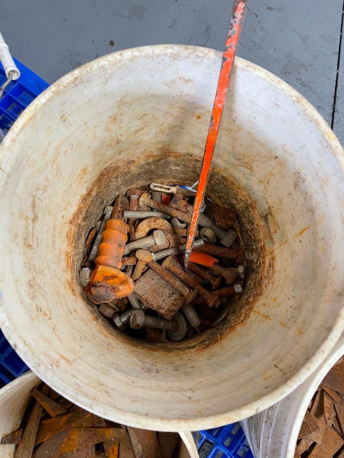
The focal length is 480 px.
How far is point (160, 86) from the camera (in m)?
0.610
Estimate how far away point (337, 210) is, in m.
0.578
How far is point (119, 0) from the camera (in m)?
0.954
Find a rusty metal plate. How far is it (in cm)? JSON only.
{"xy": [158, 294], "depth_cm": 76.5}
